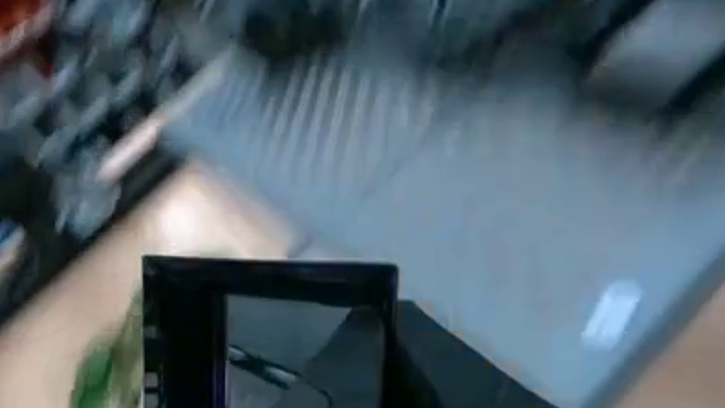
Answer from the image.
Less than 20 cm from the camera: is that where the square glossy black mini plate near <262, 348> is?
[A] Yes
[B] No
A

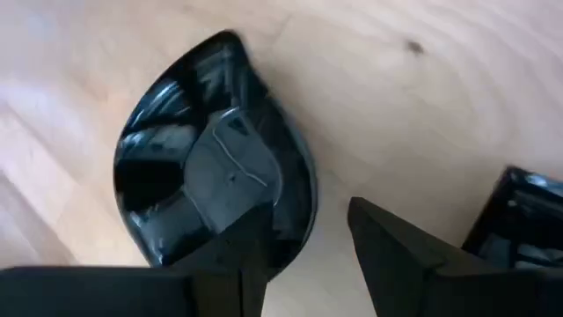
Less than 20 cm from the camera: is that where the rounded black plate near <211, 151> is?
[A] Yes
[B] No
A

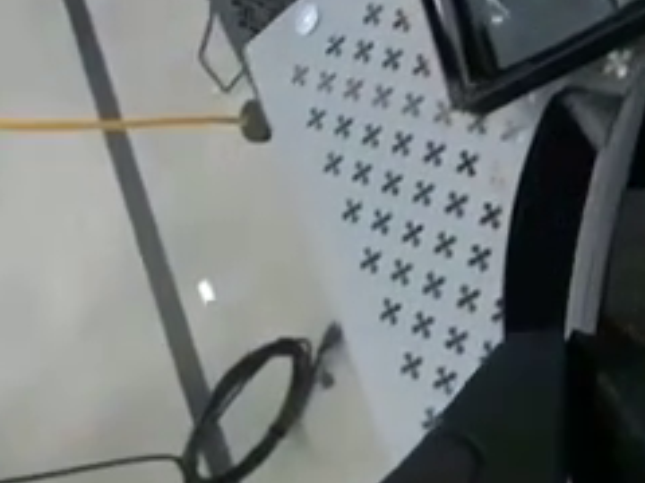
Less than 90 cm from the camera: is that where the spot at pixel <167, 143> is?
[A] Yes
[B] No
B

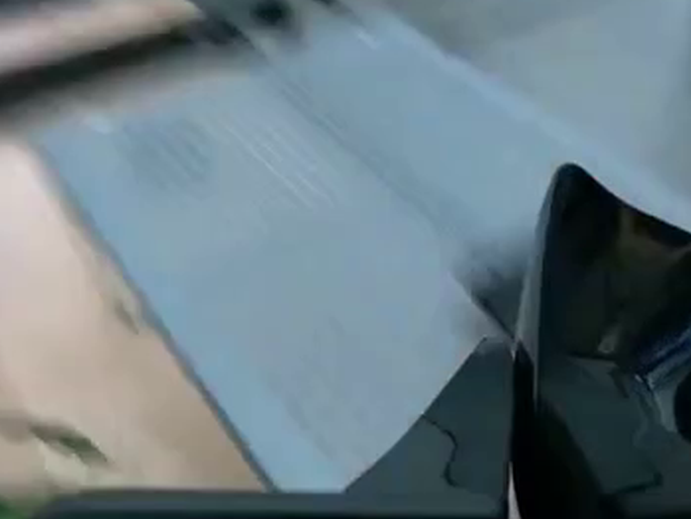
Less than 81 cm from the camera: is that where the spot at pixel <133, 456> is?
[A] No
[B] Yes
B

